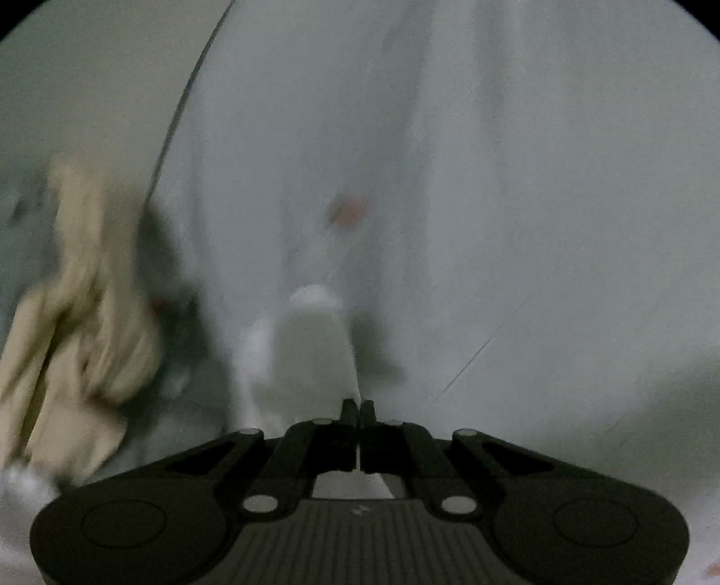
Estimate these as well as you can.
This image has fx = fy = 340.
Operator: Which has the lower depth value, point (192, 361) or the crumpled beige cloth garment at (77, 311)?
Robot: crumpled beige cloth garment at (77, 311)
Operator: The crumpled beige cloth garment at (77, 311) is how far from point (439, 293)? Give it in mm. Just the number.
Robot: 344
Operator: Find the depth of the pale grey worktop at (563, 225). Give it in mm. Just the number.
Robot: 229
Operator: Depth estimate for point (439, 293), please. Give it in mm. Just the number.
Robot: 284
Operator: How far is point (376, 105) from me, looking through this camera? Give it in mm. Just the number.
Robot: 266
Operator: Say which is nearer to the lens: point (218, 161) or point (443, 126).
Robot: point (443, 126)
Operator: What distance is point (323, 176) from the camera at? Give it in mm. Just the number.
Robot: 303
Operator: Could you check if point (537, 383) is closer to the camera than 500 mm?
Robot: yes
